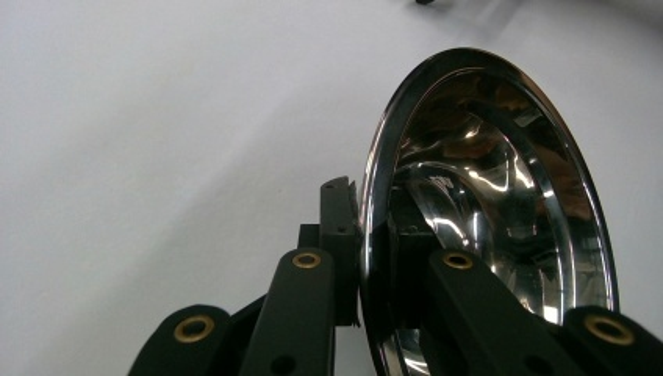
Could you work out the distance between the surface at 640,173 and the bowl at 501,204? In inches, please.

Straight line: 5.6 in.

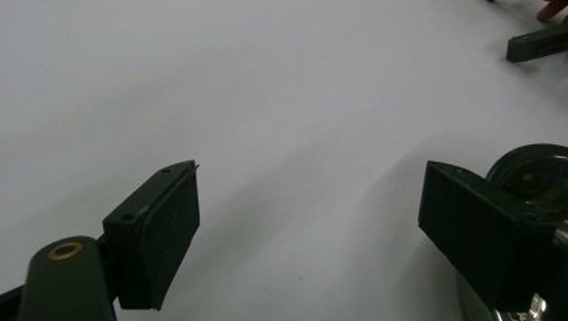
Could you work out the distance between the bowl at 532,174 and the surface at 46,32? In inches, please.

Straight line: 10.5 in.

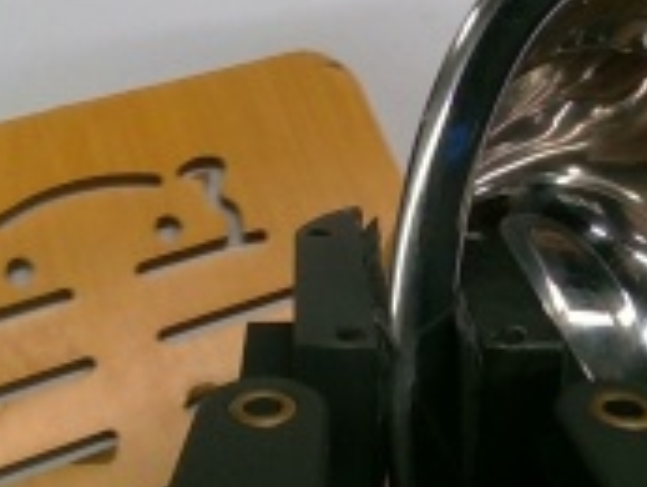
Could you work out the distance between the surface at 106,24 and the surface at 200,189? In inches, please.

Straight line: 2.0 in.

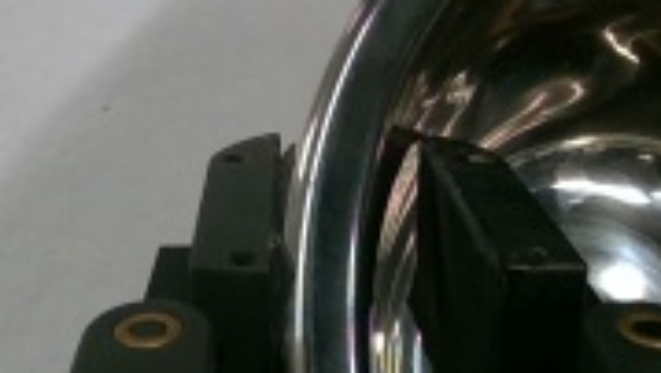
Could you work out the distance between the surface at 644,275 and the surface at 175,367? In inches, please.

Straight line: 3.3 in.

